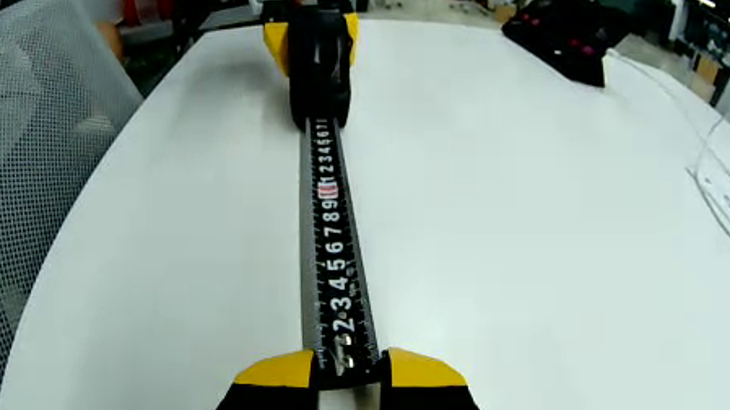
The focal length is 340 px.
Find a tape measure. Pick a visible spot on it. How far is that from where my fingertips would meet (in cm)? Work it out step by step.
Where the fingertips would meet: pixel (361, 337), depth ≈ 12.5 cm
Tape measure: pixel (337, 311), depth ≈ 12.9 cm
Forward = object depth - fingertip depth = 12.9 - 12.5 = 0.4 cm
Right of the fingertips ≈ -0.9 cm
Down from the fingertips ≈ -1.0 cm
Straight-line distance = √(forward² + right² + down²) = √(0.4² + (-0.9)² + (-1.0)²) = 1.4 cm
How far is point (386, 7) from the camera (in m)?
3.517
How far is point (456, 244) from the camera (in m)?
0.174
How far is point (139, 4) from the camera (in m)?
0.882
